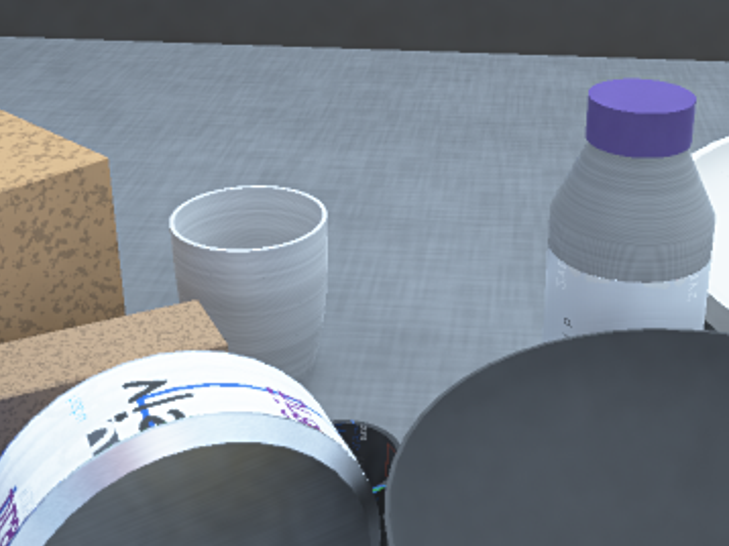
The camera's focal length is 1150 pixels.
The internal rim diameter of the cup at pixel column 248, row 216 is 0.049 metres.
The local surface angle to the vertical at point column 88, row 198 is 0°.
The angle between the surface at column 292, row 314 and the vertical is 4°.
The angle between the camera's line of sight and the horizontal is 28°.
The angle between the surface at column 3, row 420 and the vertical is 0°.
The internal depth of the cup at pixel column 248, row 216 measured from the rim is 0.051 metres.
